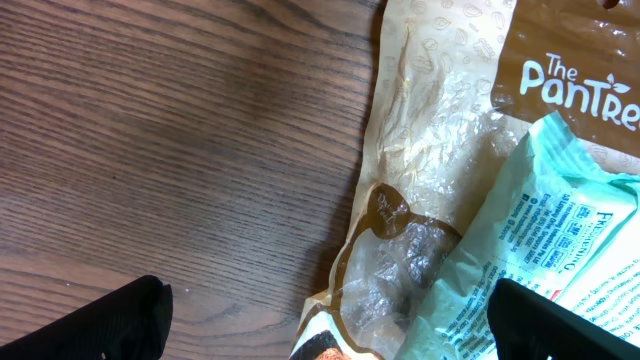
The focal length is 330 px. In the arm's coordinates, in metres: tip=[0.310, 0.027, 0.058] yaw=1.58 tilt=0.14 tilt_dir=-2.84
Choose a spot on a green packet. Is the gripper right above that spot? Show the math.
Green packet: pixel (558, 208)
Where the gripper would land: (325, 205)
Error right in the image ~ 0.065 m
Error up in the image ~ 0.027 m
Image right, in the arm's axes = (cos(yaw), sin(yaw)) = (cos(1.58), sin(1.58)) = (-0.009, 1.000)
Image up, in the arm's axes = (-sin(yaw), cos(yaw)) = (-1.000, -0.009)
Move = error right * image right + error up * image up = 0.065 * (-0.009, 1.000) + 0.027 * (-1.000, -0.009) = (-0.028, 0.065) m
Target = tip + move = (0.310, 0.027) + (-0.028, 0.065) = (0.282, 0.092) m
Distance to move = sqrt((-0.028)**2 + 0.065**2) = 0.071 m
Lined up (within 0.02 m)? 0.071 >= 0.02, so no
